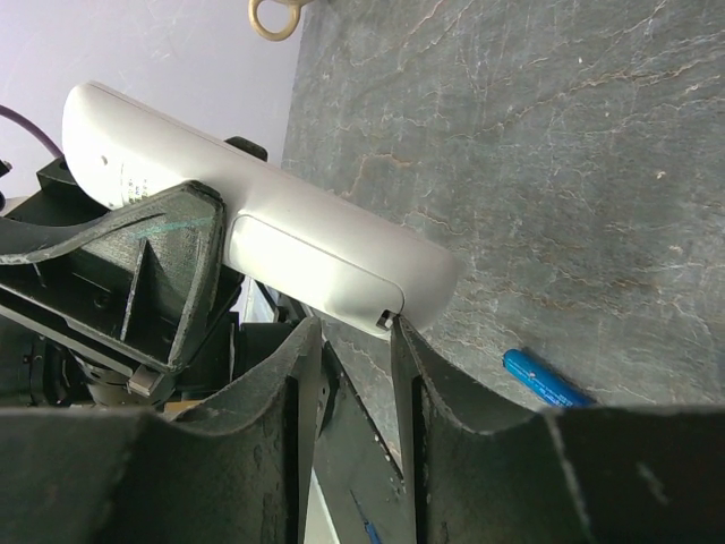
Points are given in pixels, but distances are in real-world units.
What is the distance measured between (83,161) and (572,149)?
0.602ft

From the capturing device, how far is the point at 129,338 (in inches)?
6.73

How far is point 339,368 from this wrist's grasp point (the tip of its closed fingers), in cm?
25.0

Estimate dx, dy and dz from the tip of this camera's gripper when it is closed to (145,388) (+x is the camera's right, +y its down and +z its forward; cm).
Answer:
(-8.4, 2.8, 2.8)

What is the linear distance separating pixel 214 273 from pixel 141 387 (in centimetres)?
6.4

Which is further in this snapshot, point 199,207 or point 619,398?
point 619,398

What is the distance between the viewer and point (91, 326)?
0.170 meters

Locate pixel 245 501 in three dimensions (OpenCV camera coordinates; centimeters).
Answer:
(-1.6, 3.1, 6.0)

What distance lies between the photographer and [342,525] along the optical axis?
1.181 feet

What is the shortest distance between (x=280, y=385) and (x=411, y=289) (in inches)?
2.41

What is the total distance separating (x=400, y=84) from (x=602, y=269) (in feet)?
0.690

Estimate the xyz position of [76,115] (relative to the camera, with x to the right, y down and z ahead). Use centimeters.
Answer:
(-9.1, -5.0, 14.0)

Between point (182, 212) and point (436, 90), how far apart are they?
19.6cm

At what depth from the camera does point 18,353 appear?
0.227 meters

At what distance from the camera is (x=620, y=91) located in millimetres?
163

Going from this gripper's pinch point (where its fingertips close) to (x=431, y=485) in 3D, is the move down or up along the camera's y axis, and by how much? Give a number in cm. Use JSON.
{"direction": "down", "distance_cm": 2.2}

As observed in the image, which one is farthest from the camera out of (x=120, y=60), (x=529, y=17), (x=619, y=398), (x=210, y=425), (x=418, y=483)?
(x=120, y=60)

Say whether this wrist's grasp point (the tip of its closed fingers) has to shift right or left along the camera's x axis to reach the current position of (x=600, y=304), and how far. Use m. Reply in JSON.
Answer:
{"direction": "right", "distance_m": 0.093}

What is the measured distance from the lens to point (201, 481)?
0.050 meters

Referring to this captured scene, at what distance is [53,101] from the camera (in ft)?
1.781

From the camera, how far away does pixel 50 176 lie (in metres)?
0.194

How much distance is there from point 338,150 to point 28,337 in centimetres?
28.8

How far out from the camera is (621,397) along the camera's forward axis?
157mm

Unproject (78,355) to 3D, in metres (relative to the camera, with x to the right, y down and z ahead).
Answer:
(-0.144, 0.042, 0.225)

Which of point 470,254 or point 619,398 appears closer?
point 619,398

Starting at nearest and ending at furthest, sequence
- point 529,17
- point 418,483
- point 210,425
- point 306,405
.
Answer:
point 210,425, point 418,483, point 306,405, point 529,17

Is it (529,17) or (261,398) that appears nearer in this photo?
(261,398)
